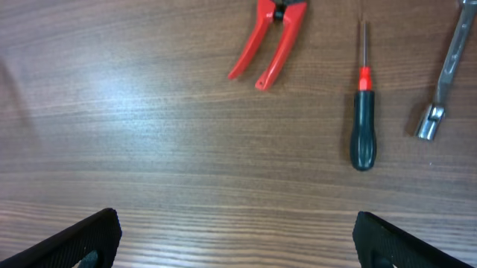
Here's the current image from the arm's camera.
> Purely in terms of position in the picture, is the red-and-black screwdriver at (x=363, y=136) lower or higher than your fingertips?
higher
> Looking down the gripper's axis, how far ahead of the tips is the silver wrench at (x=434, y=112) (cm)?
13 cm
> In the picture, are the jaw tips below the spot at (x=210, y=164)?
yes
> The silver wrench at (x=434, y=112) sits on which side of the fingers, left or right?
right
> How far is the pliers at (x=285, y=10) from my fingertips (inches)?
9 in
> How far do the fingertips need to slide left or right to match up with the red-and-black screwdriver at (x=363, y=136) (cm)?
12 cm to the right
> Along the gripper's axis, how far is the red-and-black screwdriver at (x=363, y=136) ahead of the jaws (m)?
0.13 m
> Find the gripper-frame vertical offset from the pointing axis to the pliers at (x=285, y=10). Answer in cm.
8 cm up
